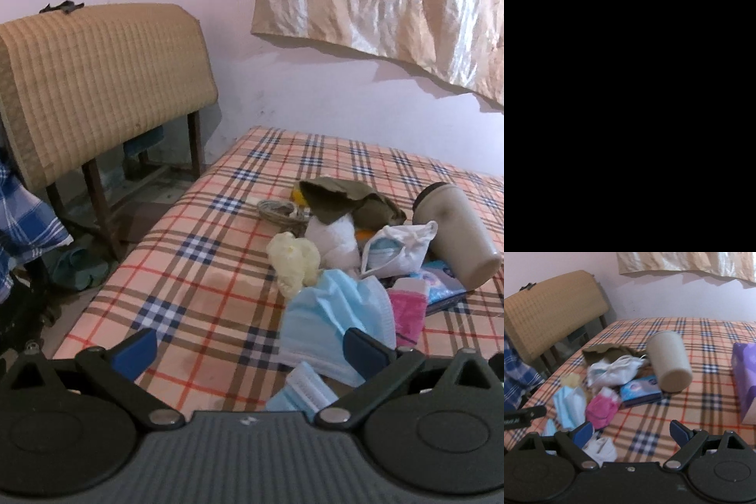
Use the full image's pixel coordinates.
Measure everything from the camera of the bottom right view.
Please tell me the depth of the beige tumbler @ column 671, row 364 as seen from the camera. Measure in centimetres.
24.0
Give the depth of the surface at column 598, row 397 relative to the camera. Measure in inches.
9.5
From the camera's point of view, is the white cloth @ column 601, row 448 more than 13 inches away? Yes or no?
no
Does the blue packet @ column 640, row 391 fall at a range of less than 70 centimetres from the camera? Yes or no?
yes
